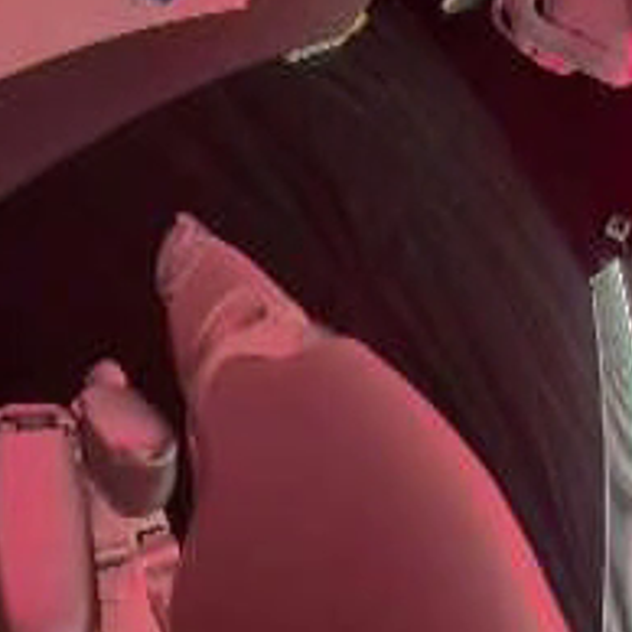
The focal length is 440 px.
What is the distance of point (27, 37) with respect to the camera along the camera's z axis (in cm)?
19.5

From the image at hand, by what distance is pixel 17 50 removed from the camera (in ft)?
0.636

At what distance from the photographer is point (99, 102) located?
1.013ft

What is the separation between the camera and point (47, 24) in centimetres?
20.2

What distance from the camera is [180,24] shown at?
33.3cm

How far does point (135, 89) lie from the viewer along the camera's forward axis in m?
0.345

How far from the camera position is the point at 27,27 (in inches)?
7.49

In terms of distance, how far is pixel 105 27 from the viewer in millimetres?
252
